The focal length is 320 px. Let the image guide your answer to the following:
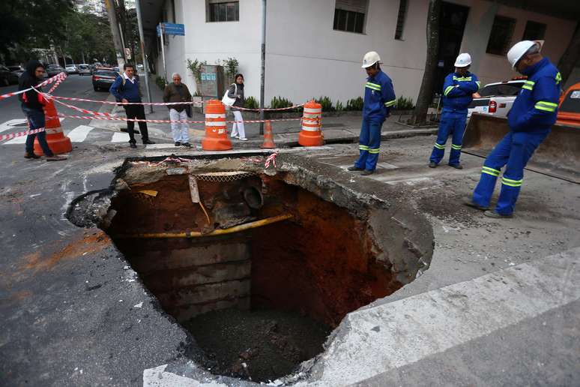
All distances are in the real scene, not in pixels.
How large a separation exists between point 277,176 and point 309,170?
30.5 inches

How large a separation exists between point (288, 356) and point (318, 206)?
2812 millimetres

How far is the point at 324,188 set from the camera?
5387 millimetres

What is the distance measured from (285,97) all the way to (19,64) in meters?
36.3

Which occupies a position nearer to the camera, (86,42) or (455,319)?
(455,319)

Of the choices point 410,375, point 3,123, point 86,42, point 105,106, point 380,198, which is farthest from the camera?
point 86,42

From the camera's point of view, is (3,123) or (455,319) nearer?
(455,319)

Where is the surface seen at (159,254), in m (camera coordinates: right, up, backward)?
(-2.64, -1.23, -6.42)

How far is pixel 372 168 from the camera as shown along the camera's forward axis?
559cm

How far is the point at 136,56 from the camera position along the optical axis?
55562mm

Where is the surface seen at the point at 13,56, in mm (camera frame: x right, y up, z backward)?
(-28467, 14098, -32781)

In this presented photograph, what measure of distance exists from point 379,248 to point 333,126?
754 centimetres

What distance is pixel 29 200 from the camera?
4.41 m

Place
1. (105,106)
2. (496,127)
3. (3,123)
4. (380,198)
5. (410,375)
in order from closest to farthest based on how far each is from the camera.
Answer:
(410,375), (380,198), (496,127), (3,123), (105,106)

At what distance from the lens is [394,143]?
9.13 meters

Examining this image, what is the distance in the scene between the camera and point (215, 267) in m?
7.12

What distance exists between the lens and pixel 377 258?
174 inches

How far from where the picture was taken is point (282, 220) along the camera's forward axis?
685 centimetres

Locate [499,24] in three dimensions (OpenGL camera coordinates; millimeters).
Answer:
(10400, 8390, -15789)

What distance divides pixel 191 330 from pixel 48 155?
4658 millimetres

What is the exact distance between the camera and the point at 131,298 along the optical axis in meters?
2.58

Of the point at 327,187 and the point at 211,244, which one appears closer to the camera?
the point at 327,187

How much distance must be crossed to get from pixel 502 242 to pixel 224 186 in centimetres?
480
